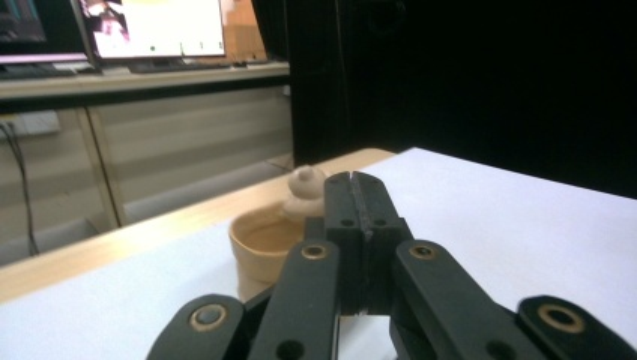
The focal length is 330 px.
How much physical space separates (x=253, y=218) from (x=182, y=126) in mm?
1280

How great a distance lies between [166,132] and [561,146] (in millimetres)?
1348

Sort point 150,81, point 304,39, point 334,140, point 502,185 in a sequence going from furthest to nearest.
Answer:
point 334,140
point 304,39
point 150,81
point 502,185

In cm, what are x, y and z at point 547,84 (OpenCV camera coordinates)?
(59.5, -24.5, 83.3)

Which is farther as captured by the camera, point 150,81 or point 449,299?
point 150,81

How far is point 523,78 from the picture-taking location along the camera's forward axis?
873 millimetres

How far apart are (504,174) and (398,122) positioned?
2.592 ft

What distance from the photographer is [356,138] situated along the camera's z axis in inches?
57.63

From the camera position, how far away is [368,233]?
7.8 centimetres

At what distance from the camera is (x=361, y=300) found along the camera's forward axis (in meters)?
0.080

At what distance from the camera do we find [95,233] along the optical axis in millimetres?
1508

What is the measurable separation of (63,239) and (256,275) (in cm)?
168.1

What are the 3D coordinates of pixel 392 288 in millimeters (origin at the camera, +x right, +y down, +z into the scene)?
(18, 27, 79)

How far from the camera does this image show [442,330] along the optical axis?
0.172 feet

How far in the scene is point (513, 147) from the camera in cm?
92.9

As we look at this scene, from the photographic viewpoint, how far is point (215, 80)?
1.064 meters

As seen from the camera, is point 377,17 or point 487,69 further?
point 377,17

